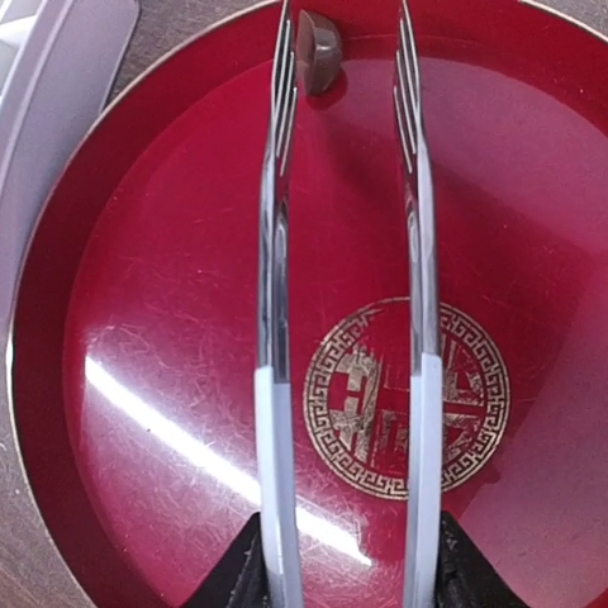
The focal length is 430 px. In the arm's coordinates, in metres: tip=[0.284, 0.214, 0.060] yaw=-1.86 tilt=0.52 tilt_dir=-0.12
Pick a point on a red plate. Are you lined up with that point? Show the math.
Red plate: pixel (589, 218)
Going straight down, the gripper lands at: (364, 474)
Error right in the picture ≈ 0.085 m
Error up in the picture ≈ 0.087 m
Picture right, in the arm's axes = (cos(yaw), sin(yaw)) = (cos(-1.86), sin(-1.86)) = (-0.285, -0.958)
Picture up, in the arm's axes = (-sin(yaw), cos(yaw)) = (0.958, -0.285)
Move = error right × picture right + error up × picture up = 0.085 × (-0.285, -0.958) + 0.087 × (0.958, -0.285) = (0.059, -0.106) m
New position = tip + move = (0.284, 0.214) + (0.059, -0.106) = (0.343, 0.108) m
Distance to move = √(0.059² + (-0.106)²) = 0.121 m
Lined up (within 0.02 m)? 0.121 ≥ 0.02, so no
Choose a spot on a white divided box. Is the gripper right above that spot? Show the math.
White divided box: pixel (24, 69)
Going straight down, the gripper lands at: (364, 474)
Error right in the picture ≈ -0.115 m
Error up in the picture ≈ 0.141 m
Picture right, in the arm's axes = (cos(yaw), sin(yaw)) = (cos(-1.86), sin(-1.86)) = (-0.285, -0.958)
Picture up, in the arm's axes = (-sin(yaw), cos(yaw)) = (0.958, -0.285)
Move = error right × picture right + error up × picture up = -0.115 × (-0.285, -0.958) + 0.141 × (0.958, -0.285) = (0.168, 0.070) m
New position = tip + move = (0.284, 0.214) + (0.168, 0.070) = (0.452, 0.284) m
Distance to move = √(0.168² + 0.070²) = 0.182 m
Lined up (within 0.02 m)? 0.182 ≥ 0.02, so no
